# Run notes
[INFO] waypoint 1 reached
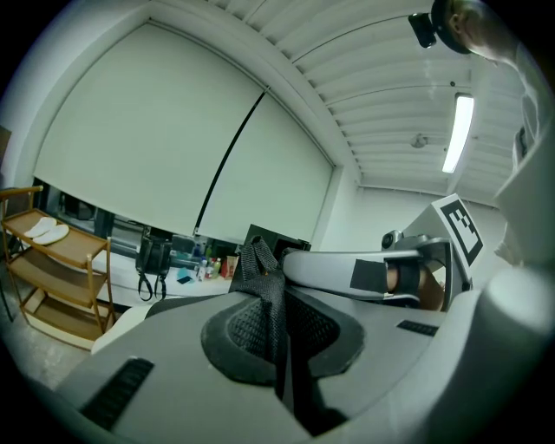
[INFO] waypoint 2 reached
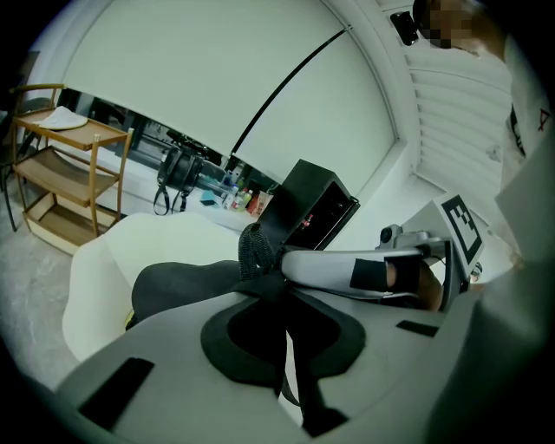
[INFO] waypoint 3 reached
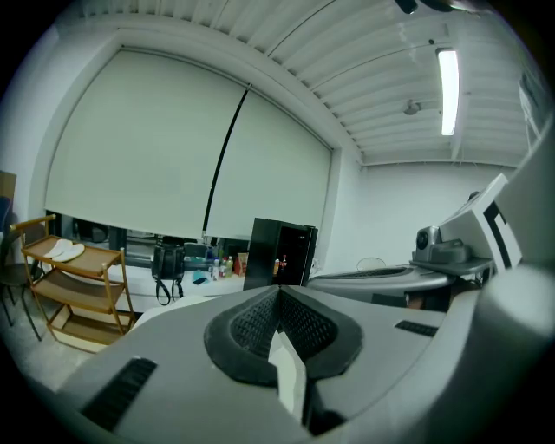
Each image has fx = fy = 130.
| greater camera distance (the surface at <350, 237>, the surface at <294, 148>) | surface at <350, 237> |
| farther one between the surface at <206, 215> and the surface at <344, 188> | surface at <344, 188> |
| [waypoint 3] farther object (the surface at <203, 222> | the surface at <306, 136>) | surface at <306, 136> |
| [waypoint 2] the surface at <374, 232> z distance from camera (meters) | 2.38 |
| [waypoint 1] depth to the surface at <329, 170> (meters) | 2.17 |
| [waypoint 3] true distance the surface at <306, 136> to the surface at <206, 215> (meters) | 1.71 |
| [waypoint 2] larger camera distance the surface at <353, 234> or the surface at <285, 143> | surface at <353, 234> |
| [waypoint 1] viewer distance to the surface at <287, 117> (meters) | 1.37 |
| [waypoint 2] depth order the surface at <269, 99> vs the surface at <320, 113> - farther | surface at <320, 113> |
